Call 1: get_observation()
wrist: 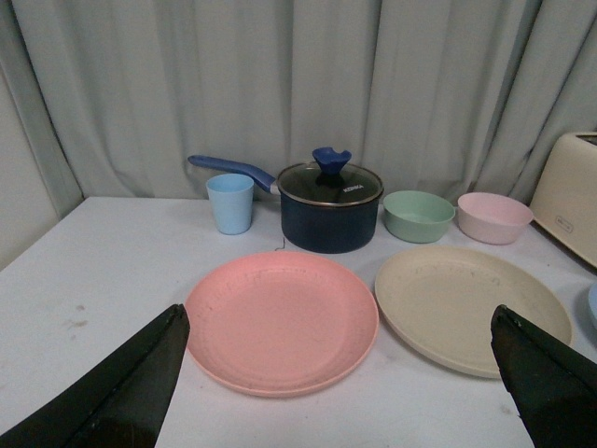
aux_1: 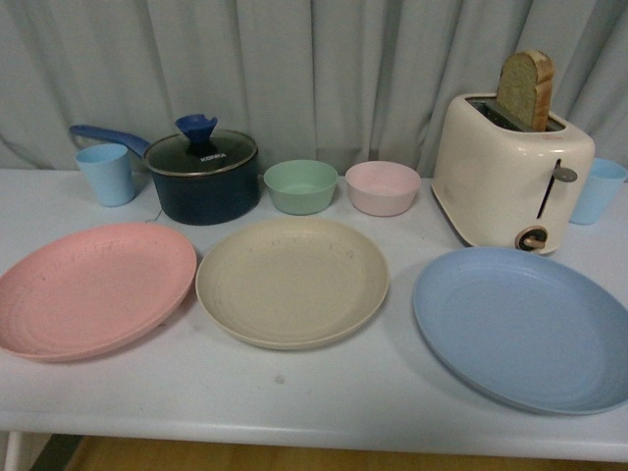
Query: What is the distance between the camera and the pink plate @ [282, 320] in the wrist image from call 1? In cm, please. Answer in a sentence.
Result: In camera coordinates, the pink plate @ [282, 320] in the wrist image from call 1 has a depth of 45.3 cm.
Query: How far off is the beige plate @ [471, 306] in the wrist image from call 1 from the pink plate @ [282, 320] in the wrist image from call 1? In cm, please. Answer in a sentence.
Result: The straight-line distance between the pink plate @ [282, 320] in the wrist image from call 1 and the beige plate @ [471, 306] in the wrist image from call 1 is 24.3 cm.
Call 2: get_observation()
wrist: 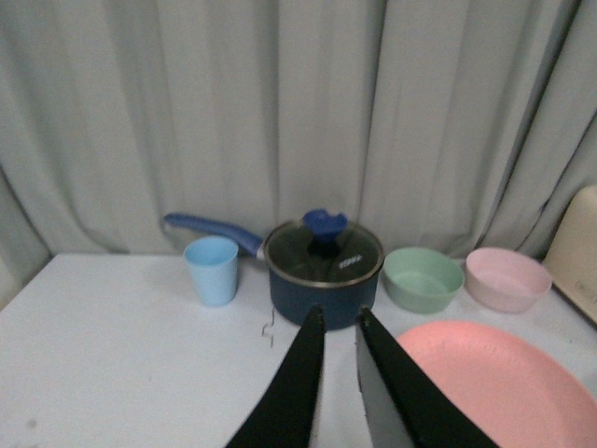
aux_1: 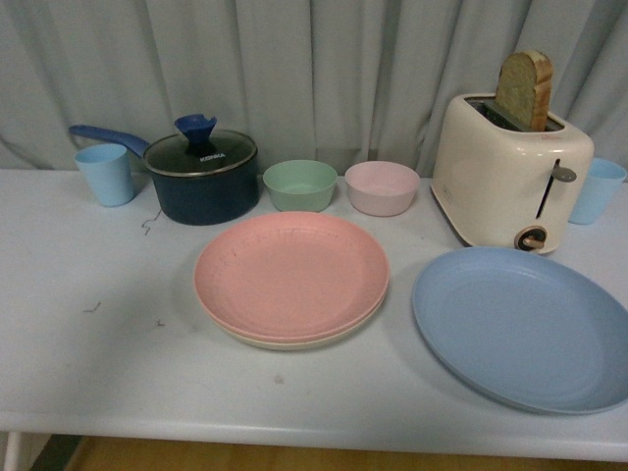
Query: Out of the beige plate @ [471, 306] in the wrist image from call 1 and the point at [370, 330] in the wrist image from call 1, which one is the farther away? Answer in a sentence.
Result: Between the beige plate @ [471, 306] in the wrist image from call 1 and the point at [370, 330] in the wrist image from call 1, the one lying at greater depth is the beige plate @ [471, 306] in the wrist image from call 1.
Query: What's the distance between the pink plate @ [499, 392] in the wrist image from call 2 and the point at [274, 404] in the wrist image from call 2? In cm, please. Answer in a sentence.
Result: The Euclidean distance from the pink plate @ [499, 392] in the wrist image from call 2 to the point at [274, 404] in the wrist image from call 2 measures 46.0 cm.
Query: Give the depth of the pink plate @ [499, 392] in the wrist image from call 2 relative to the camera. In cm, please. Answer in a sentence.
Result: The pink plate @ [499, 392] in the wrist image from call 2 sits 42.7 cm from the camera.
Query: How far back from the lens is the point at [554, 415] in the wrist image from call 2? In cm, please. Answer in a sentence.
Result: The distance from the camera to the point at [554, 415] in the wrist image from call 2 is 39.7 cm.
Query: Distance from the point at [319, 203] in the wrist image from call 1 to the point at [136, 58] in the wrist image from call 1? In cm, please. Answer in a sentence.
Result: The real-world distance between the point at [136, 58] in the wrist image from call 1 and the point at [319, 203] in the wrist image from call 1 is approximately 35.3 cm.
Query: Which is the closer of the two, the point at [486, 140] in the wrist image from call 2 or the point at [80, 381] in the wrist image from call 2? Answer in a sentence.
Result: Looking at the point at [486, 140] in the wrist image from call 2 and the point at [80, 381] in the wrist image from call 2, the camera sits closer to the point at [80, 381] in the wrist image from call 2.
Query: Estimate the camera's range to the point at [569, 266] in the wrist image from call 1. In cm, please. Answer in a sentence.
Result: The distance between the lens and the point at [569, 266] in the wrist image from call 1 is 56.6 cm.
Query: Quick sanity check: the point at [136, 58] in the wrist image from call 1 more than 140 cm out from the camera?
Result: nope
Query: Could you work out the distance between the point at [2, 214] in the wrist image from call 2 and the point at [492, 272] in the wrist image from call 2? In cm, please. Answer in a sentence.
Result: Measured in 3D, the distance from the point at [2, 214] in the wrist image from call 2 to the point at [492, 272] in the wrist image from call 2 is 77.0 cm.
